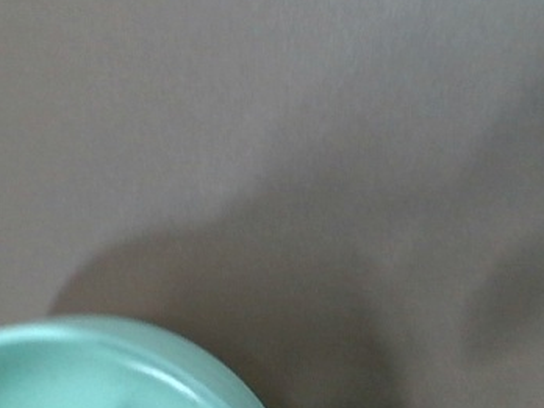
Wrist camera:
**Can you tell how far the surface at (42, 205) is from the camera? No need to be exact.**
Around 21 cm.

**Distance of the surface at (13, 27) from the lens? No need to be exact.**
I'd say 20 cm.

**Depth of the surface at (341, 36) minus depth of the surface at (150, 366)? No need to be exact.**
Estimated 3 cm.

**Can you measure the surface at (419, 68) to the surface at (150, 366)? No need to be exact.**
Best guess: 11 cm.

